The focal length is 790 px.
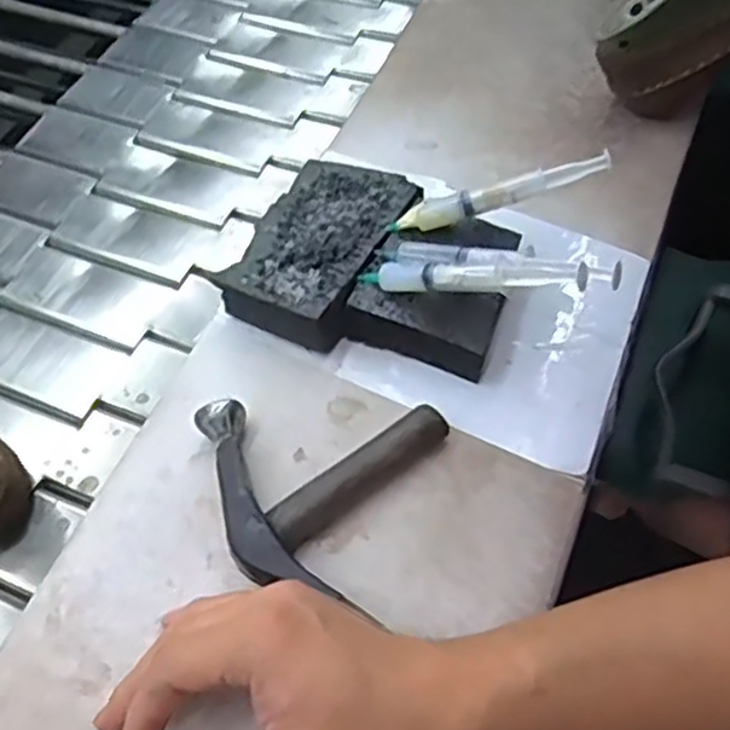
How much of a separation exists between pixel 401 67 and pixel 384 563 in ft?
1.36

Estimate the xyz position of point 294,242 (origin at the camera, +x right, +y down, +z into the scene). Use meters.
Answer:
(-0.045, -0.078, 0.503)

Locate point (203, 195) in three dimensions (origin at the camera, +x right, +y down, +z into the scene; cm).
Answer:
(-13.4, -14.1, 66.0)

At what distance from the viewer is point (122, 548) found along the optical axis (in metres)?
0.43

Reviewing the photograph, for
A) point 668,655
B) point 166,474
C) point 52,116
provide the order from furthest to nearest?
point 52,116 > point 166,474 > point 668,655

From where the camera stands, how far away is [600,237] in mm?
530

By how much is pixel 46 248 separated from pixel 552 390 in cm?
41.7

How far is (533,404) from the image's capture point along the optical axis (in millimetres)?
462

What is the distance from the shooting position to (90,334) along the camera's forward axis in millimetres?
584

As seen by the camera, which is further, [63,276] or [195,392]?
[63,276]

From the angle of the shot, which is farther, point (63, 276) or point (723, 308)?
point (723, 308)

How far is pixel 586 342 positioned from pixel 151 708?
1.037 ft

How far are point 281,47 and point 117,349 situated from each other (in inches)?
14.24

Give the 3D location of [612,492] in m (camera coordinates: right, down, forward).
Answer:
(0.331, 0.171, 1.041)

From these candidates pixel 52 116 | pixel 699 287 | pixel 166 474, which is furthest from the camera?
pixel 699 287

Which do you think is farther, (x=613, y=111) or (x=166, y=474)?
(x=613, y=111)

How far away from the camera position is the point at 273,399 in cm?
47.2

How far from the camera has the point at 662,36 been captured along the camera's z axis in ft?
1.75

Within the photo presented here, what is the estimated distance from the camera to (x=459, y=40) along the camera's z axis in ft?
2.23

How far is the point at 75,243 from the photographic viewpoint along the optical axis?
2.089ft

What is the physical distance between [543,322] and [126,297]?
31.4cm

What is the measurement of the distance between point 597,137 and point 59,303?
42.6 cm

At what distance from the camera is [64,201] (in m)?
0.67
